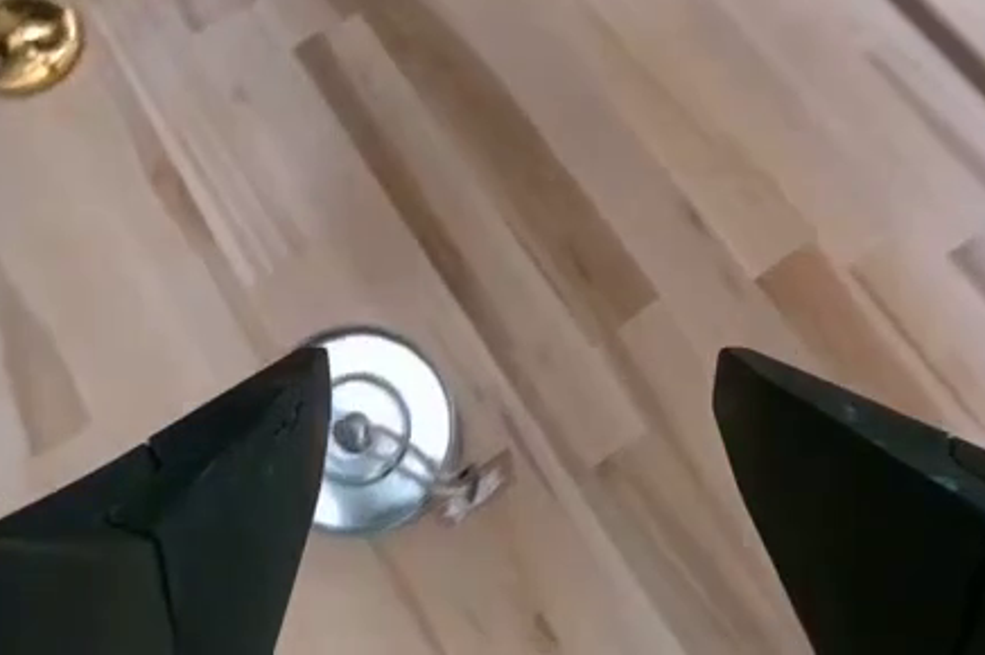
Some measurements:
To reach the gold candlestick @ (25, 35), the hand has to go left.
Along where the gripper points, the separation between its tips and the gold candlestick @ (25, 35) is 33 centimeters.
